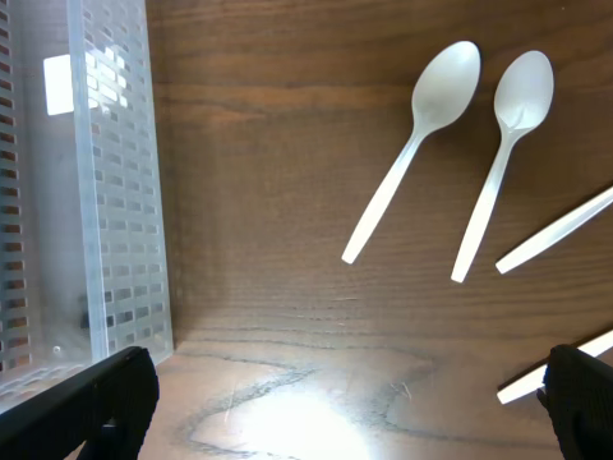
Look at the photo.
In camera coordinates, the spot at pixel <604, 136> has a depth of 26.0 cm.
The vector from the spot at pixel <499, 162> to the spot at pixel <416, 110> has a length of 6.7 cm.
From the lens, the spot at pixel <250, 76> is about 30.7 cm away.
